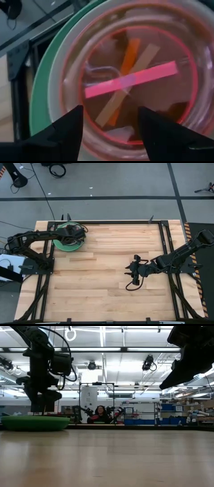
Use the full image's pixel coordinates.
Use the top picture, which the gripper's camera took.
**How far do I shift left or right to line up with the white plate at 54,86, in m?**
0.066 left

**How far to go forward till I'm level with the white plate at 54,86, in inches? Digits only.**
3.4

